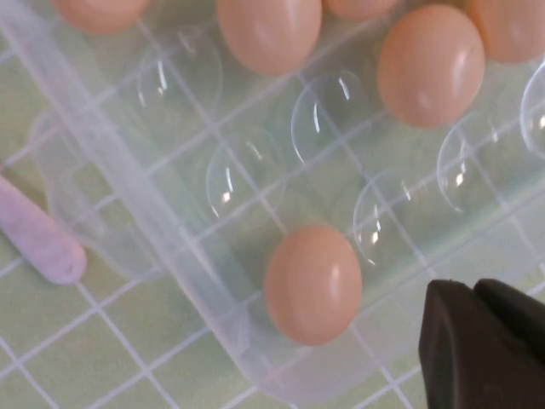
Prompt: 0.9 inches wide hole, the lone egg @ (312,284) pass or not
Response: no

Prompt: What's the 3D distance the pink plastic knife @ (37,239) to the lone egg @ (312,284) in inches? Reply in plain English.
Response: I get 5.1 inches.

